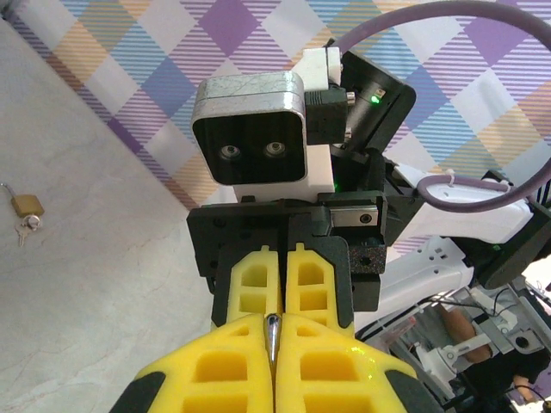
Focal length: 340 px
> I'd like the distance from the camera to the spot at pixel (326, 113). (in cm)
13.0
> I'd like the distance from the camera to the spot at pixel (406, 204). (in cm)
28.0
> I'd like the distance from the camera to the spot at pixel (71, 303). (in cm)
34.4
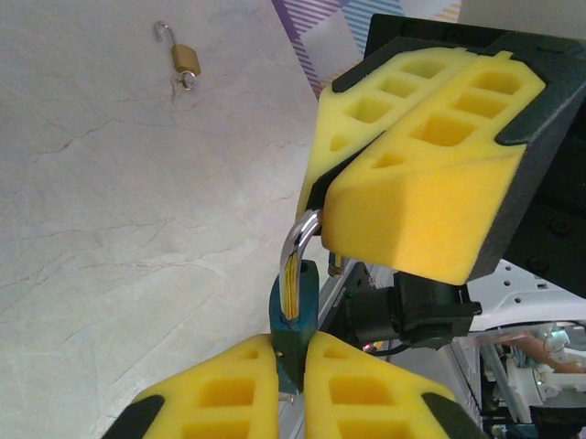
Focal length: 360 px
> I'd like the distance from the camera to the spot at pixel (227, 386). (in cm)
7.1
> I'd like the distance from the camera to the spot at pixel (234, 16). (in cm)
46.1
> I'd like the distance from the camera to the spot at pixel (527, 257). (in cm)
11.8
